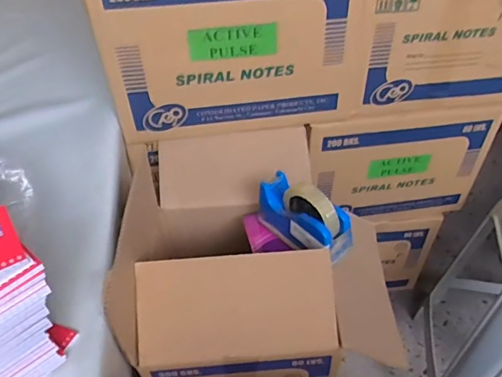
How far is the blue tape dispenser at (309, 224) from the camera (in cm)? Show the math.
Edges: (260, 182), (350, 246)
Actual size ≈ 17.1 cm
Size in the image = √((350 − 260)² + (246 − 182)²) = 110 px
Focal length ≈ 450 px
Distance from the camera = focal length × actual size / size in the image = 450 × 17.1 / 110 = 70.0 cm
